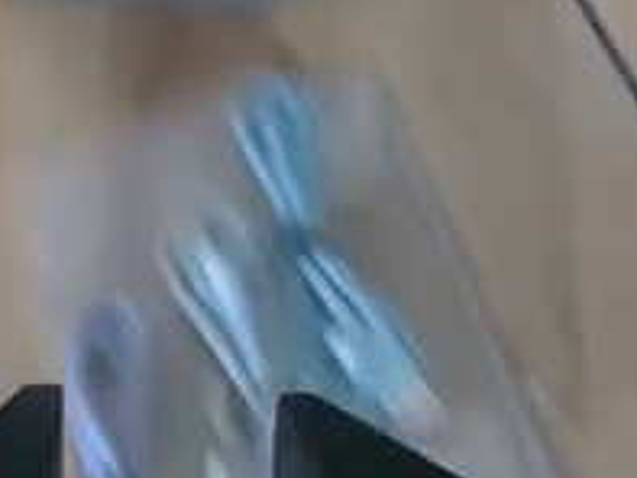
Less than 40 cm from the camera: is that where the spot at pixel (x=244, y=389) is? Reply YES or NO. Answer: YES
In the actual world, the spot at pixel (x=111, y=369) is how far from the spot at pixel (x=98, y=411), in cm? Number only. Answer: 1.3
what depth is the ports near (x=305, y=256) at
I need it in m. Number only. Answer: 0.300
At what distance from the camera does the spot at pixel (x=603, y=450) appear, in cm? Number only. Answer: 29.5
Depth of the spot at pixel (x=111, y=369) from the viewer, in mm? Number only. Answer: 306
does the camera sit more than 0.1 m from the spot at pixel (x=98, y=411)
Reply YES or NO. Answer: YES
